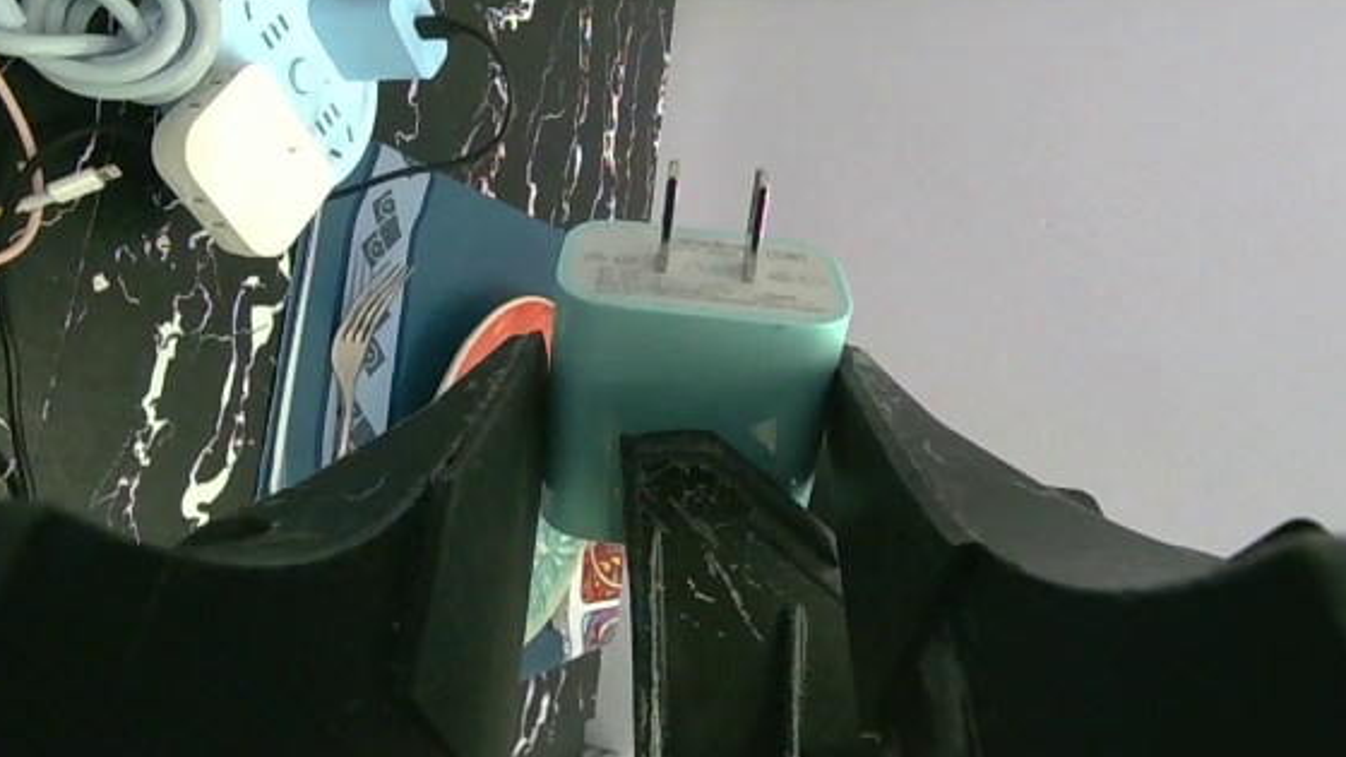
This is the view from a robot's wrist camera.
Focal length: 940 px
**If the teal plug @ 700,323 is dragged toward the light-blue power strip @ 267,22, which side of the teal plug @ 700,323 trails, right or left? Answer in JSON.**
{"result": "right"}

**Which side of the blue charger @ 376,34, right or left, should a spoon go if it must sit between the blue charger @ 376,34 and the teal plug @ 700,323 in the picture? Answer in JSON.**
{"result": "right"}

**Which vertical edge of the picture, right or left, is furthest from the light-blue power strip @ 267,22? Answer in JSON.**
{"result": "right"}

**Which of the light-blue power strip @ 267,22 or the teal plug @ 700,323 leaves more empty space between itself and the top of the image? Answer in JSON.**
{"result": "the teal plug"}

**If the image were displayed upside down on a monitor, which of the light-blue power strip @ 267,22 or the white adapter @ 243,155 would a viewer see further up the screen? Answer in JSON.**
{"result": "the white adapter"}

